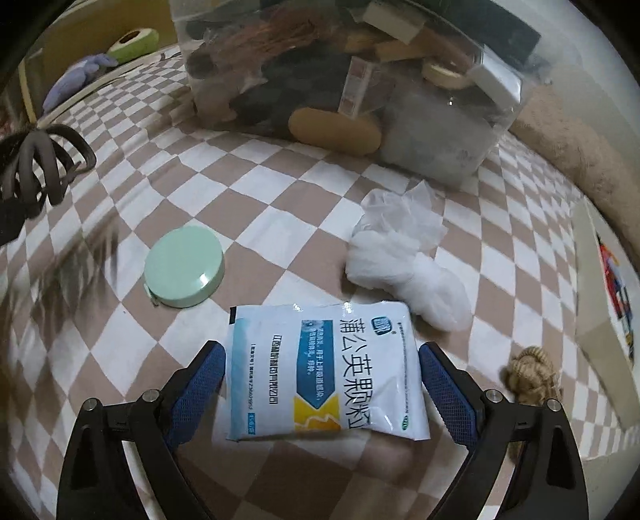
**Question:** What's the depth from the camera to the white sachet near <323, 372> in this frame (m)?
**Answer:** 0.096

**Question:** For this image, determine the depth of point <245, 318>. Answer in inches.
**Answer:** 4.6

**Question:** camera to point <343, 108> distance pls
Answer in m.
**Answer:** 0.180

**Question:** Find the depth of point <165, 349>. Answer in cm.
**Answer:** 10.5

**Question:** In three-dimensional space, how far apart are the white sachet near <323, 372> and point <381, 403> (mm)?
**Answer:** 27

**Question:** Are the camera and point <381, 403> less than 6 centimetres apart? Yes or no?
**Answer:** no

